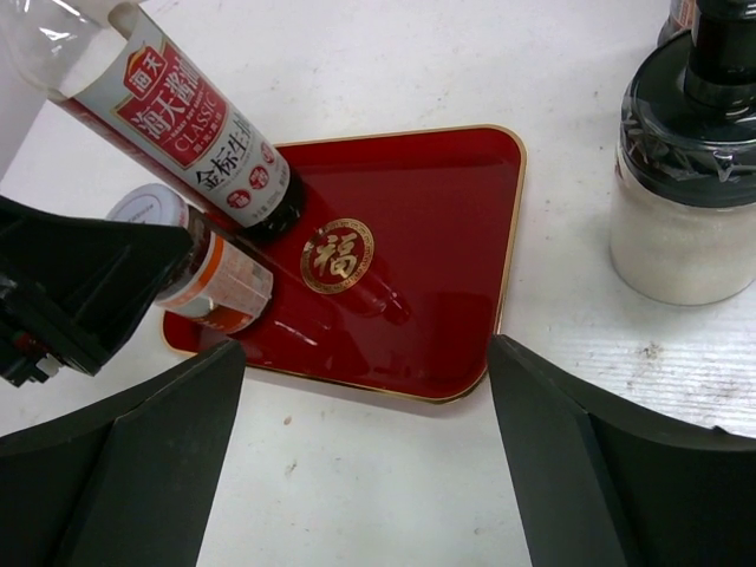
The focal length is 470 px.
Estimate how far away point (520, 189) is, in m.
0.25
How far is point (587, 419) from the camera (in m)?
0.08
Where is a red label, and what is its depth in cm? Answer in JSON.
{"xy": [174, 109], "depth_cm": 23.6}
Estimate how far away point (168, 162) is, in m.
0.26
